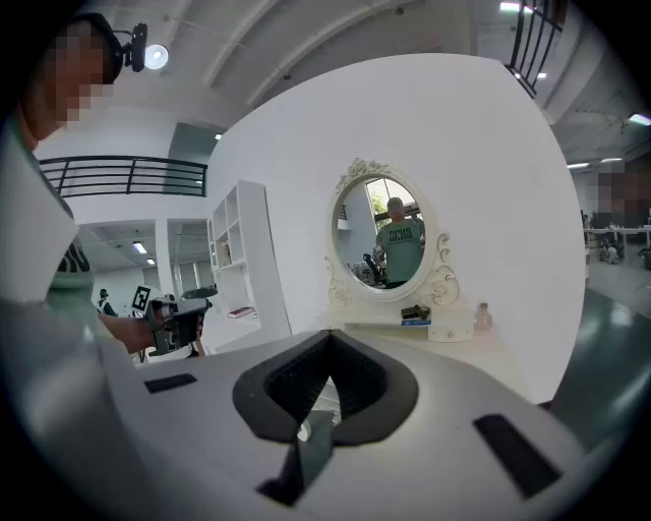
Question: Please compare the compact at [415, 311] and the spot at pixel [406, 279] and say which is nearer to the camera.
Answer: the compact at [415, 311]

Question: Please compare the spot at pixel [240, 180] and the spot at pixel [429, 328] and say which is nearer to the camera.
Answer: the spot at pixel [429, 328]

Question: Please compare the spot at pixel [450, 215] and the spot at pixel [354, 134] and say which is nearer to the camera.
Answer: the spot at pixel [450, 215]

Question: Please compare the spot at pixel [364, 270] and the spot at pixel [379, 175] and say which is nearer to the camera.
Answer: the spot at pixel [379, 175]

Question: If I drew a straight line from the spot at pixel [379, 175] to the compact at [415, 311], how long would it be (metres)?
Answer: 0.63m

